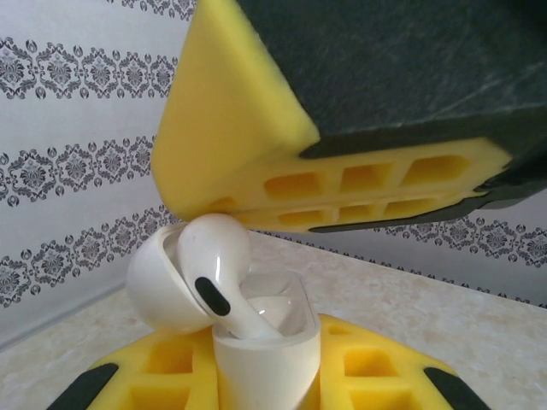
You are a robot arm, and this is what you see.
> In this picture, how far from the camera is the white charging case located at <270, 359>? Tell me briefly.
The white charging case located at <270, 359> sits about 0.063 m away.
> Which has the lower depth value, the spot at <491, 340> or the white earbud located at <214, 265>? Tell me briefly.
I'd say the white earbud located at <214, 265>.
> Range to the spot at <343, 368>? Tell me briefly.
Roughly 0.070 m from the viewpoint.
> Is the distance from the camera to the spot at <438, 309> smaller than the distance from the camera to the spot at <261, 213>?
no
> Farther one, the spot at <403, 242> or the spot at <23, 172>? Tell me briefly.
The spot at <403, 242>.
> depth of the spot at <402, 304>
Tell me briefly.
That's 0.523 m.
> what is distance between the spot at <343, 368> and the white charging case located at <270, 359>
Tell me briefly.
~0.017 m
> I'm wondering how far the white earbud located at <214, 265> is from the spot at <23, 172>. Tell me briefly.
I get 0.491 m.
